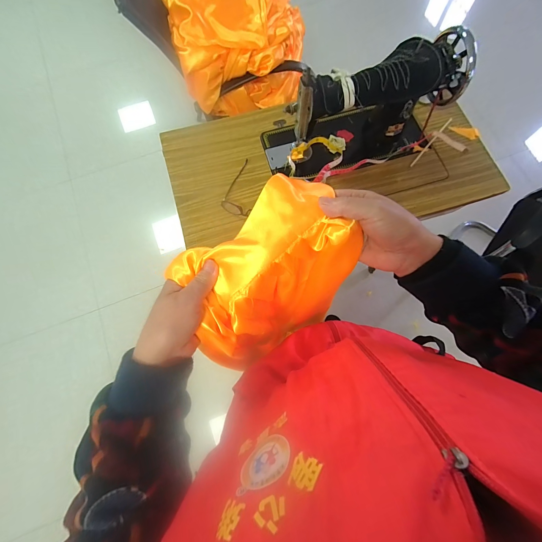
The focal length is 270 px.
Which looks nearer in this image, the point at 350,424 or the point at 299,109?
the point at 350,424

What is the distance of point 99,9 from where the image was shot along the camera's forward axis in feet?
6.055

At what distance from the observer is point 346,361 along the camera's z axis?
0.839ft

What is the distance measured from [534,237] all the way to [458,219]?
86.9cm

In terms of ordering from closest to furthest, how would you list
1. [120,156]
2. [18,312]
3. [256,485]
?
[256,485] → [18,312] → [120,156]

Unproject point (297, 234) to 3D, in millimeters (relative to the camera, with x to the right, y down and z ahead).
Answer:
(27, -37, 280)

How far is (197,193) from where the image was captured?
0.667 metres

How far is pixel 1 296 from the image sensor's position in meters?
1.322

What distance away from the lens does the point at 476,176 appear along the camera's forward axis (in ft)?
2.195

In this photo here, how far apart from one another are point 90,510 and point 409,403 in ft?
0.881

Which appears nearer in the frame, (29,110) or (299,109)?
(299,109)

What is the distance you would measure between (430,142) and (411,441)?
30.56 inches

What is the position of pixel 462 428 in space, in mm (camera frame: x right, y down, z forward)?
(98, 81, 140)

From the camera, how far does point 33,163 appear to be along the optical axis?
1.525 m

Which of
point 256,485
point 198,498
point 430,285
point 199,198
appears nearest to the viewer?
point 256,485

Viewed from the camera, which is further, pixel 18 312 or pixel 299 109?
pixel 18 312

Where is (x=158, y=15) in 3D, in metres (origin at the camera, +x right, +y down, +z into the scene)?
(-0.356, -0.805, 0.863)

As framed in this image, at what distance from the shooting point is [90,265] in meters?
1.354

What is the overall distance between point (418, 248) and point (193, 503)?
282mm

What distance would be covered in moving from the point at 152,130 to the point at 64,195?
2.082 ft

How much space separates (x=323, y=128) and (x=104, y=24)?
2.044m

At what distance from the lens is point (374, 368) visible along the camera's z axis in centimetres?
21.9

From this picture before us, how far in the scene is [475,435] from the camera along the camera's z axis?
0.136 metres
